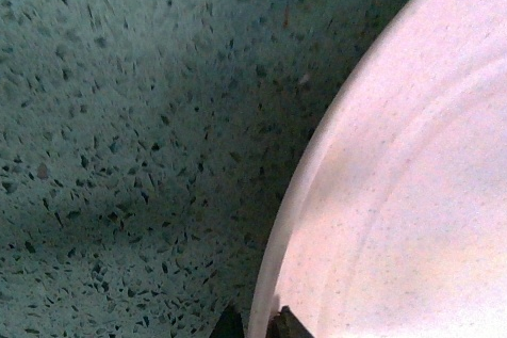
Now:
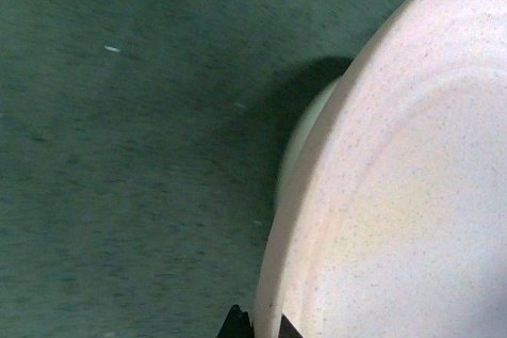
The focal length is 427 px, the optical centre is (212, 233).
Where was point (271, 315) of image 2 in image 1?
moved
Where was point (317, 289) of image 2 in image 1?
moved
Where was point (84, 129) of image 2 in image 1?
out of view
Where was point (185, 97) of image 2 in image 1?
out of view
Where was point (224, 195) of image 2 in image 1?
out of view
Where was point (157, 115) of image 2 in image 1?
out of view
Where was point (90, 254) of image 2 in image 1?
out of view
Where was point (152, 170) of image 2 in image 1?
out of view
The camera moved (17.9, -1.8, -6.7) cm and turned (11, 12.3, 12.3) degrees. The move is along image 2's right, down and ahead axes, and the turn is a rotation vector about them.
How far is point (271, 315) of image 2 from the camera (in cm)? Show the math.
Same point in image 1: it moved, so can't triangulate
Depth by eye ≈ 8.5 cm
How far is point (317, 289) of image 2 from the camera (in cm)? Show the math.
Same point in image 1: it moved, so can't triangulate
Depth by eye ≈ 11.5 cm
